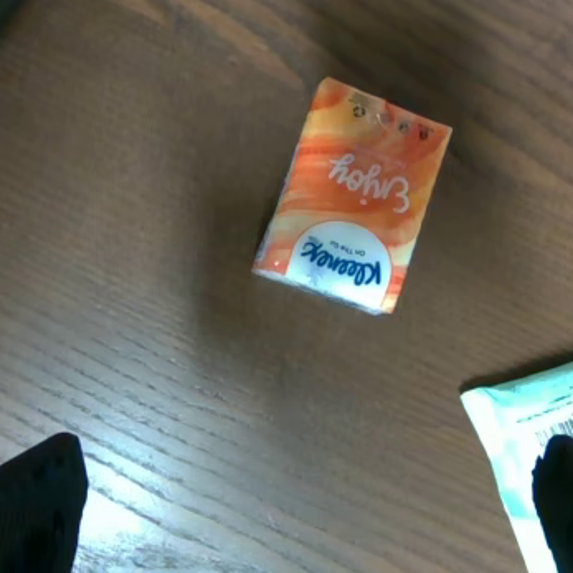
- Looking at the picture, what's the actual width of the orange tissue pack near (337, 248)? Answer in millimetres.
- About 51 millimetres.
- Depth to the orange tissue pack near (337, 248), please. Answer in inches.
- About 7.5 inches.
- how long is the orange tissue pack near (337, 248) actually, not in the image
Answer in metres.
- About 0.074 metres.
